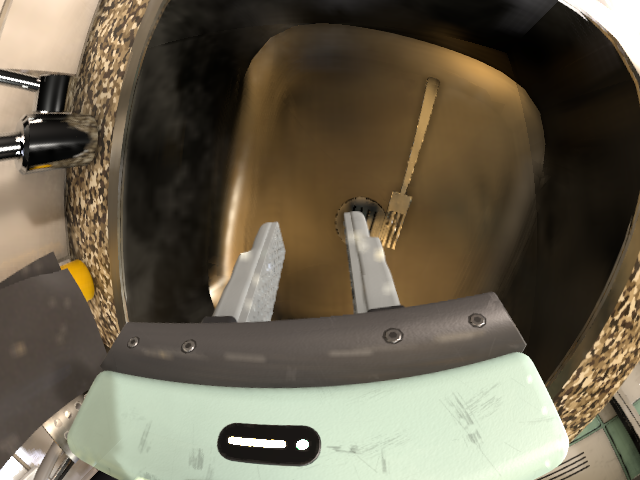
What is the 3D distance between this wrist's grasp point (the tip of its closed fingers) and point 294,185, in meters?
0.17

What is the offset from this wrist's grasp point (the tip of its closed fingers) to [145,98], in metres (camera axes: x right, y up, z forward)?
(-0.134, 0.108, 0.016)

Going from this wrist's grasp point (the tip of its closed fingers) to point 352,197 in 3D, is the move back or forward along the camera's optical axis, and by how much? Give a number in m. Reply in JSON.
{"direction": "forward", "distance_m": 0.148}

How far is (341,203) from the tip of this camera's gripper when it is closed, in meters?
0.16

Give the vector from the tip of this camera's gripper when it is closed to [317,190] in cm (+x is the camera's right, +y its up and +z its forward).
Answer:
(0.1, 5.2, 15.5)

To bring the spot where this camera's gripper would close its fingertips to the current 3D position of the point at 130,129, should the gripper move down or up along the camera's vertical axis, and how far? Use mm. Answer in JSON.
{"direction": "up", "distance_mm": 82}

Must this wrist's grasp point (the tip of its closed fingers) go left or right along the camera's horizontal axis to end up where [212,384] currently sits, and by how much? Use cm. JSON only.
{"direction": "left", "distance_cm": 2.0}

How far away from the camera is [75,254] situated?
0.750ft

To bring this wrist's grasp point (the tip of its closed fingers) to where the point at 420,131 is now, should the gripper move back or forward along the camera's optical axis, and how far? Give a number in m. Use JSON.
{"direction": "forward", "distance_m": 0.108}

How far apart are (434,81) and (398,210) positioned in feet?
0.48

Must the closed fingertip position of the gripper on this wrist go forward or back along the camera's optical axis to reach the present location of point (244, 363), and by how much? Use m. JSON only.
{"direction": "back", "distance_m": 0.096}

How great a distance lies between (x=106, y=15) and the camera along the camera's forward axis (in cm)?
14.4

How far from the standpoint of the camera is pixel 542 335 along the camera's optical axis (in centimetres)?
16.5

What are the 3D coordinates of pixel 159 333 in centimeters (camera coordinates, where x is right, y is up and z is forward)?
(-4.6, -2.7, 6.7)

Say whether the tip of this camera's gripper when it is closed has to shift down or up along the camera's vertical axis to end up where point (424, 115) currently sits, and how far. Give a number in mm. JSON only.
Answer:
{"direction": "up", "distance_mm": 126}

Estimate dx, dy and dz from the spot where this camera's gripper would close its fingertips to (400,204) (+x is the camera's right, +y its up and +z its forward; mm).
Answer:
(90, 34, 134)

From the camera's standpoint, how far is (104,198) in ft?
0.62

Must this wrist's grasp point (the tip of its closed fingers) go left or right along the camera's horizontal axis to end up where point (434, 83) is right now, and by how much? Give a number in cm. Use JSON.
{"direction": "right", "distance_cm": 12.4}
